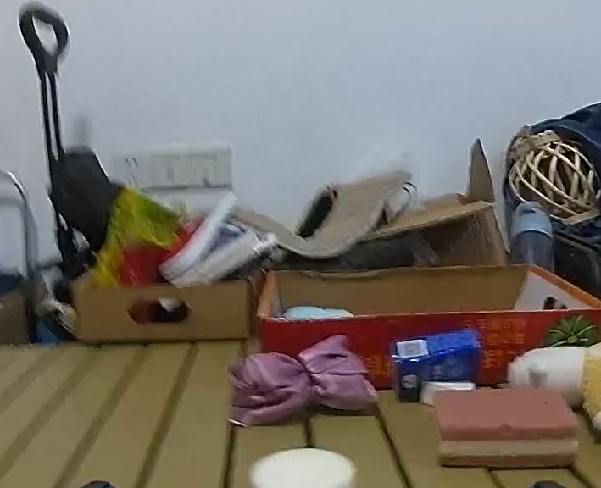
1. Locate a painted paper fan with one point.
not in the image
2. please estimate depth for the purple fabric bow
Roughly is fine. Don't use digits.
four hundred eighty-nine millimetres
